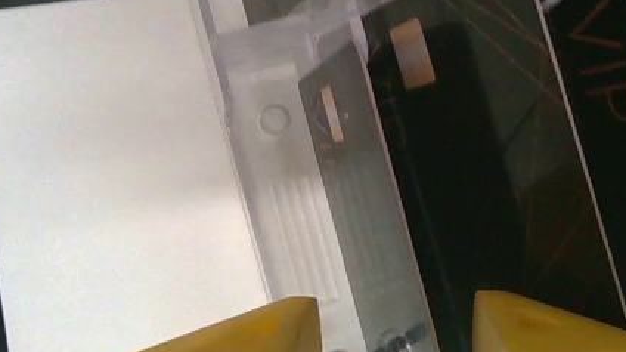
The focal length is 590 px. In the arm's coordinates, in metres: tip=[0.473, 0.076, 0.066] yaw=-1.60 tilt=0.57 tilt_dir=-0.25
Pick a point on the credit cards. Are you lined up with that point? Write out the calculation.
Credit cards: pixel (502, 194)
Spot straight below the gripper: (371, 279)
Gap right in the picture ≈ 0.015 m
Gap up in the picture ≈ 0.021 m
Picture right, in the arm's axes = (cos(yaw), sin(yaw)) = (cos(-1.60), sin(-1.60)) = (-0.029, -1.000)
Picture up, in the arm's axes = (-sin(yaw), cos(yaw)) = (1.000, -0.029)
Move = gap right · picture right + gap up · picture up = 0.015 · (-0.029, -1.000) + 0.021 · (1.000, -0.029) = (0.021, -0.016) m
New position = tip + move = (0.473, 0.076) + (0.021, -0.016) = (0.494, 0.060) m
Length of the move = √(0.021² + (-0.016)²) = 0.026 m
Lined up (within 0.02 m)? 0.026 ≥ 0.02, so no
